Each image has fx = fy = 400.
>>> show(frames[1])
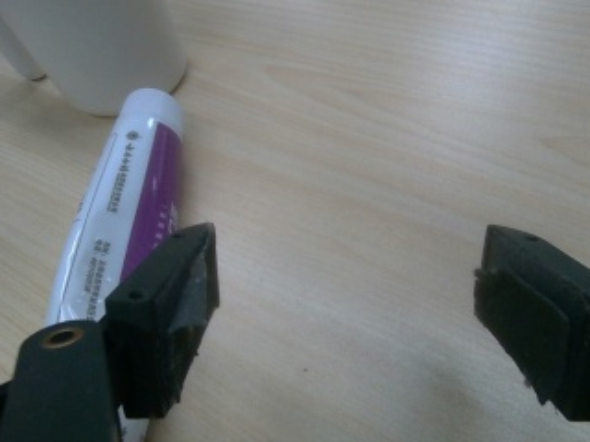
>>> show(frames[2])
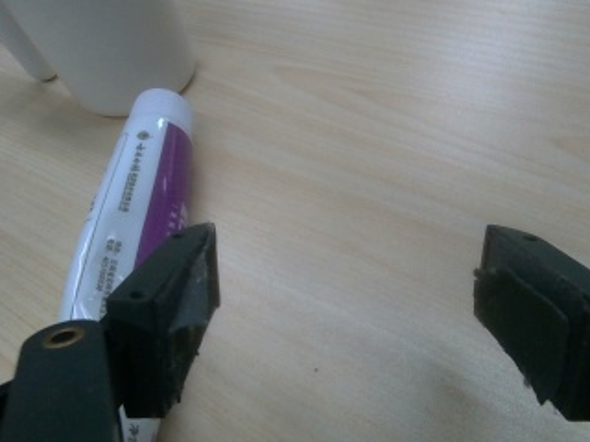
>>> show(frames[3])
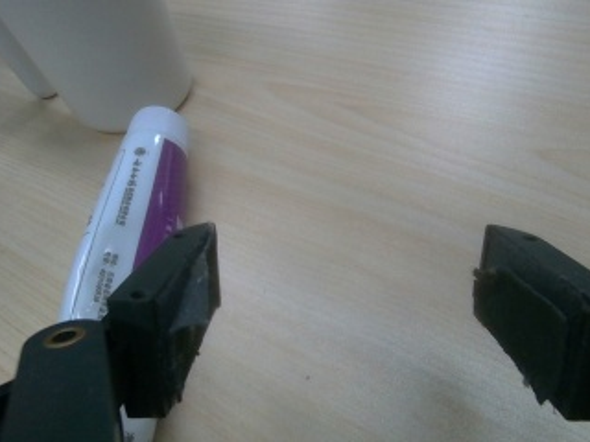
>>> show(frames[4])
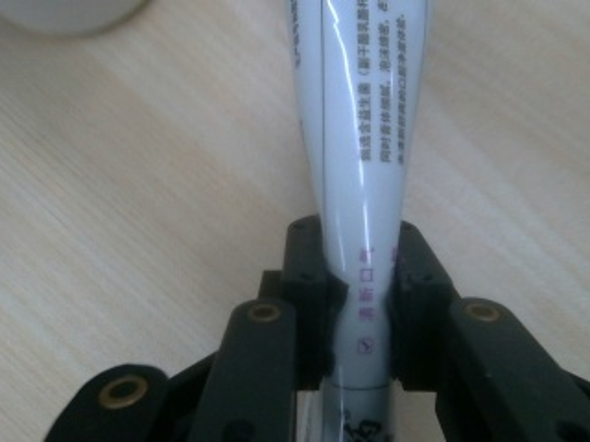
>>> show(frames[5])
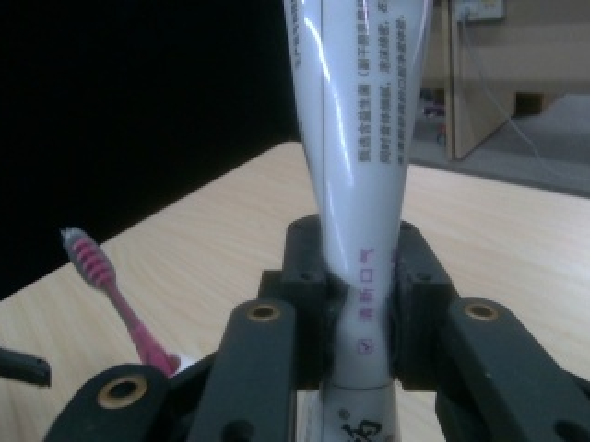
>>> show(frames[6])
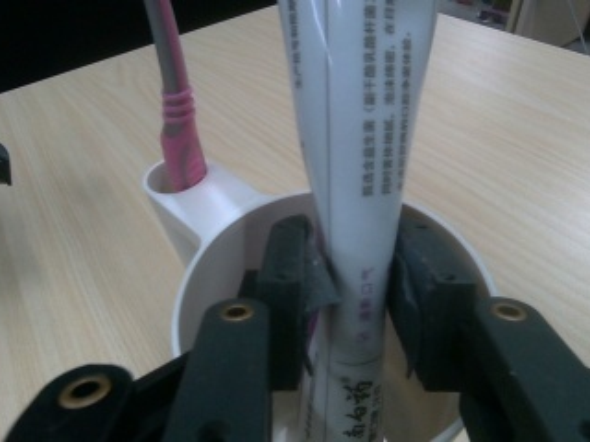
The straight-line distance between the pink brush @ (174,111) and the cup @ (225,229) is 0.034 m.
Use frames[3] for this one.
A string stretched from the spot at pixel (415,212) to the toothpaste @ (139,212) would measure 0.108 m.
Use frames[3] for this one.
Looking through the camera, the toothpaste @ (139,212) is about 0.150 m away.
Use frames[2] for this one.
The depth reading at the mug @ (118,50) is 0.189 m.
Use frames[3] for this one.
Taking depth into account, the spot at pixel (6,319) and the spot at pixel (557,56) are 0.292 m apart.
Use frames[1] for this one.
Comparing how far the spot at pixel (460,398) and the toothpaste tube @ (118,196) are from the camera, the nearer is the spot at pixel (460,398).
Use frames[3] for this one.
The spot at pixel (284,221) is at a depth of 0.172 m.
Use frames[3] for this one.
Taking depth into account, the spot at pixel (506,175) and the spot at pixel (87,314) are 0.167 m apart.
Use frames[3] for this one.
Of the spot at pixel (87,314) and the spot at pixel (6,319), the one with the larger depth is the spot at pixel (6,319).
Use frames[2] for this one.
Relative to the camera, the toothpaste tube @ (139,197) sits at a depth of 0.145 m.
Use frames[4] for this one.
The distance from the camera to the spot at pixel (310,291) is 0.075 m.
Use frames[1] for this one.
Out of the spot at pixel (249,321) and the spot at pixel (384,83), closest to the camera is the spot at pixel (249,321).
